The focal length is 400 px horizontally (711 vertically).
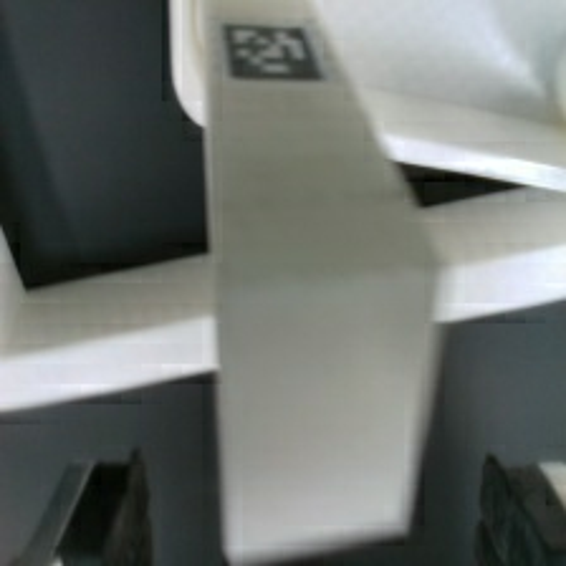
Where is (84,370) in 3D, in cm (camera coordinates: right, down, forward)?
(-10.3, 2.6, 20.5)

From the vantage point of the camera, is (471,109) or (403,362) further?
(471,109)

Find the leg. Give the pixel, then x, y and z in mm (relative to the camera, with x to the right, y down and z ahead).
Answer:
[317,279], at (4, 0, 49)

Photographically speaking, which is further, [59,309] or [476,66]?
[59,309]

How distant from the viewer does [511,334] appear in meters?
0.25

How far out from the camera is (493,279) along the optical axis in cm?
19.8

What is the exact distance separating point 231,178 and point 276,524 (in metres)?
0.03

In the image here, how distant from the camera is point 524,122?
0.642 ft

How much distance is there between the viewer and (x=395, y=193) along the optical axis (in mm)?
61

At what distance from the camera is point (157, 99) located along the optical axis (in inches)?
7.36

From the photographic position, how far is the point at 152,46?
178mm

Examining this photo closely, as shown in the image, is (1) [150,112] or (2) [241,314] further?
(1) [150,112]

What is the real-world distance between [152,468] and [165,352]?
10.3 cm

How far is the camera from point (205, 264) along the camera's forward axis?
0.22 m

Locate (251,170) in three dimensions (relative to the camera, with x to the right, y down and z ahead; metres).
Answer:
(-0.005, -0.009, 0.062)

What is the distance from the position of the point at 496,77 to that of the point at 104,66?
0.18 m

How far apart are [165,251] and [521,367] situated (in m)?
0.23

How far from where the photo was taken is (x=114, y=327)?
0.20 metres
